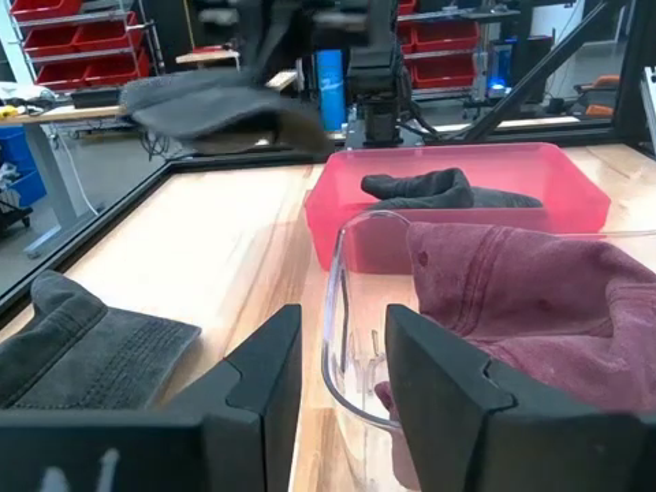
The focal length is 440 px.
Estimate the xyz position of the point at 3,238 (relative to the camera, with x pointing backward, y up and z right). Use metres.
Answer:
(-2.736, 0.050, -2.104)

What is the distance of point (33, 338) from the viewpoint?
0.942 ft

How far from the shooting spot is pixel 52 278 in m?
0.38

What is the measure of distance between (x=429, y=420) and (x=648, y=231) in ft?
1.56

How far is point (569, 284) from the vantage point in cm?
23.0

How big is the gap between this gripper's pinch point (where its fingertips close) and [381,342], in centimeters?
23.2

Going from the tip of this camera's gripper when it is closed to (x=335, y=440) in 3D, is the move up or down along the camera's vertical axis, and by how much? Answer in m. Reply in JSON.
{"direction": "down", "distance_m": 0.097}

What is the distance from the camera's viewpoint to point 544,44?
11.855 ft

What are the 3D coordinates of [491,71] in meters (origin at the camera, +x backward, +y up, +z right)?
(-3.689, 1.428, 1.331)

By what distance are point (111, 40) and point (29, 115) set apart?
257.5cm

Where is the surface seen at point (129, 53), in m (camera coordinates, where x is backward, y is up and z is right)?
(-4.374, 1.948, -2.020)

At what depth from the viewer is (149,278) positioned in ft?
1.49

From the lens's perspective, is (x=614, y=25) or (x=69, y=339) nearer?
(x=69, y=339)

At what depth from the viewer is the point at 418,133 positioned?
0.76 meters

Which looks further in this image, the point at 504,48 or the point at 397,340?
the point at 504,48

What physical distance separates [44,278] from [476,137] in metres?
0.64

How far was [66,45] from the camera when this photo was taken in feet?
13.59

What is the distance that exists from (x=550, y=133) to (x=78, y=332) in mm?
727

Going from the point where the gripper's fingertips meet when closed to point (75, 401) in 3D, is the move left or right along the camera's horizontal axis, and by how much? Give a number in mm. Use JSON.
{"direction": "left", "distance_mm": 163}

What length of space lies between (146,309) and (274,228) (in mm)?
189

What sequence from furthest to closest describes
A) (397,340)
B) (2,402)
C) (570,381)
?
(2,402)
(570,381)
(397,340)

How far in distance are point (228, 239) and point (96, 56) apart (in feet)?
15.54

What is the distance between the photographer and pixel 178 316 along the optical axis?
391 millimetres

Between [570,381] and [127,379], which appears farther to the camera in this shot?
[127,379]

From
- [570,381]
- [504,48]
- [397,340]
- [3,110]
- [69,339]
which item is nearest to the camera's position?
[397,340]

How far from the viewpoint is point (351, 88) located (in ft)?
2.22

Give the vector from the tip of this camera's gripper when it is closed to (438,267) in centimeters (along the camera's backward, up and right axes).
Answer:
(-15.3, 0.8, 5.9)
